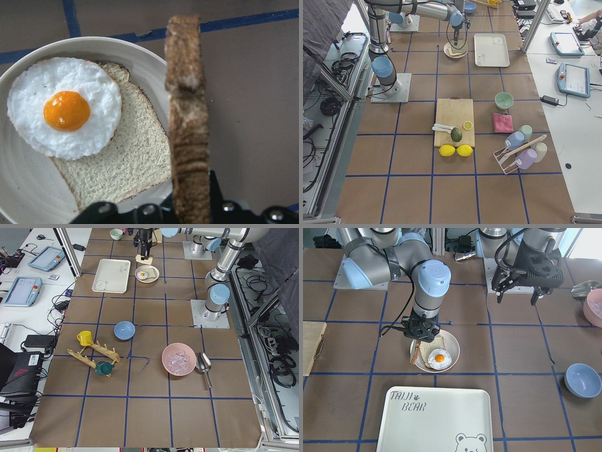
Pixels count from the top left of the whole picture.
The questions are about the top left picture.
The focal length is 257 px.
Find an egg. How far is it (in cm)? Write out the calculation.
Location: (66, 108)
Edges: (8, 98), (120, 116)
Apparent size = √((120 - 8)² + (116 - 98)²) = 113 px
Actual size ≈ 9.2 cm
Distance from the camera = focal length × actual size / apparent size = 257 × 9.2 / 113 = 20.9 cm
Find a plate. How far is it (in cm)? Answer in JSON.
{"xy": [23, 192], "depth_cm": 23.4}
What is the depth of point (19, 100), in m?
0.21
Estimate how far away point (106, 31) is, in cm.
24.2
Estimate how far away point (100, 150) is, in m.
0.23
